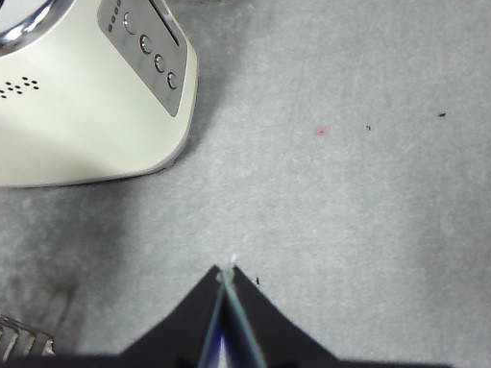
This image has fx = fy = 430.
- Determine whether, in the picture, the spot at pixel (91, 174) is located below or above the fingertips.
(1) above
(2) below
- 1
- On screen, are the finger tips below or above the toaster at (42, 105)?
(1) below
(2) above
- 1
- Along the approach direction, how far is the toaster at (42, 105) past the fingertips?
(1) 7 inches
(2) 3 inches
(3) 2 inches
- 1
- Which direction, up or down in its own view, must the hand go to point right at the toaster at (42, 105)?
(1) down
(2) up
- 2
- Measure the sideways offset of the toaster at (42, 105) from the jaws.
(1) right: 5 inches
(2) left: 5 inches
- 2
